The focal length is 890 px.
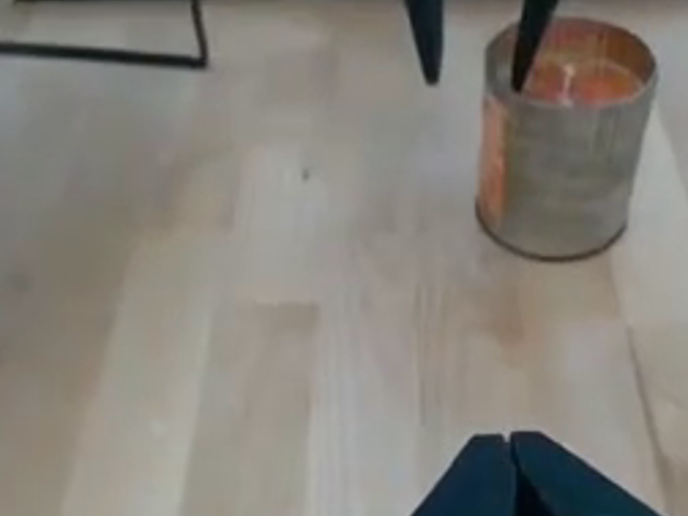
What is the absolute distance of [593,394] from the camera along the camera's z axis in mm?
366

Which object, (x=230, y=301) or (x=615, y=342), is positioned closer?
(x=615, y=342)

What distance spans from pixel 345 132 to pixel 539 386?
7.91 inches

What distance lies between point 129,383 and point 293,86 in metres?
0.228

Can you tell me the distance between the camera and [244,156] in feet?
1.628

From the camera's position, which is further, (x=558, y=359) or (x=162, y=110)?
(x=162, y=110)

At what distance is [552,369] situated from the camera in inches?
14.86

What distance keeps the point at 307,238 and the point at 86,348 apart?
0.117 metres

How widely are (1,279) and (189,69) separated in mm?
187

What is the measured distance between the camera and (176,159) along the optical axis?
1.634 feet

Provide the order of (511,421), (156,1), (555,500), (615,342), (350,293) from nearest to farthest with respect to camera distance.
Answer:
(555,500)
(511,421)
(615,342)
(350,293)
(156,1)

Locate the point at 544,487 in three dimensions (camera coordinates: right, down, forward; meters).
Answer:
(0.020, 0.023, 0.085)

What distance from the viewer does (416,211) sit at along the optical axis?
454 mm

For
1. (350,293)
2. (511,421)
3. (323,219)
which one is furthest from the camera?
(323,219)

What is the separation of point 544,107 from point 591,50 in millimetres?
53

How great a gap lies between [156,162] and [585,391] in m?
0.265

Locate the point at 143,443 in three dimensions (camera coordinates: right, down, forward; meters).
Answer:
(-0.081, 0.076, 0.366)

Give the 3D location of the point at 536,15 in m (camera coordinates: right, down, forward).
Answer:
(0.084, -0.105, 0.383)

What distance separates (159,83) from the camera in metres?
0.551

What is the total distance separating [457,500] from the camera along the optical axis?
0.082 m

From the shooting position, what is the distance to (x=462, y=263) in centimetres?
42.6

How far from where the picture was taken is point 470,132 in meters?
0.498

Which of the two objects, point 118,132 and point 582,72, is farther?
point 118,132
